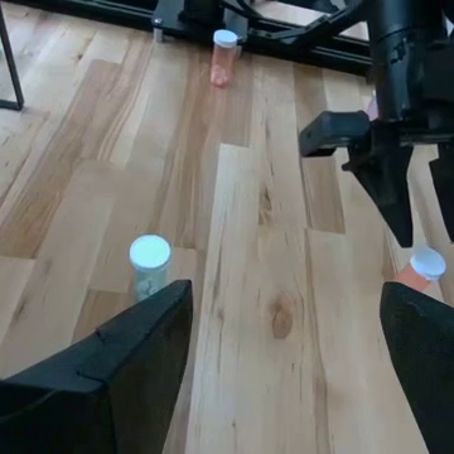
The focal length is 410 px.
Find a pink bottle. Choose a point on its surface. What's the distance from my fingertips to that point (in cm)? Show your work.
Where the fingertips would meet: pixel (295, 301), depth ≈ 11.0 cm
Pink bottle: pixel (225, 38), depth ≈ 46.4 cm
Forward = object depth − fingertip depth = 46.4 − 11.0 = 35.4 cm
Right of the fingertips ≈ -4.8 cm
Down from the fingertips ≈ -23.8 cm
Distance = √(forward² + right² + down²) = √(35.4² + (-4.8)² + (-23.8)²) = 42.9 cm
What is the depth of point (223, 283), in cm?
33.9
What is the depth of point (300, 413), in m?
0.287
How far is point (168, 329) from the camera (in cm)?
8.2
